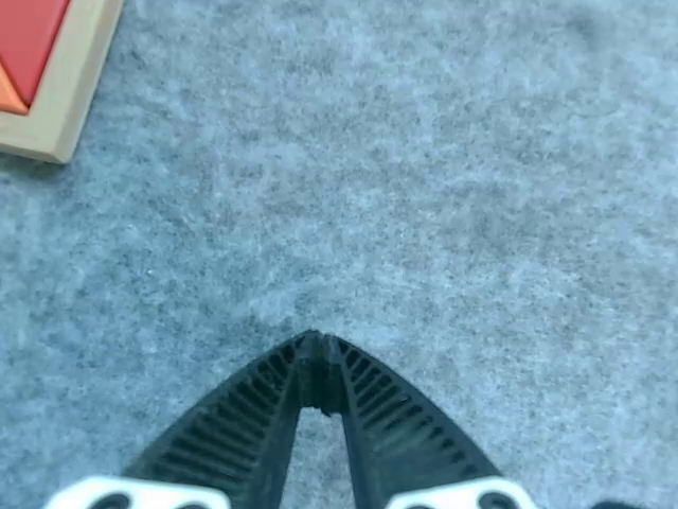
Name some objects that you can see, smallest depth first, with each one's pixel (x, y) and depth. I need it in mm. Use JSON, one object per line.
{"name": "orange puzzle block", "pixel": [53, 53], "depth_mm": 138}
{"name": "red puzzle block", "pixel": [29, 29], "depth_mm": 138}

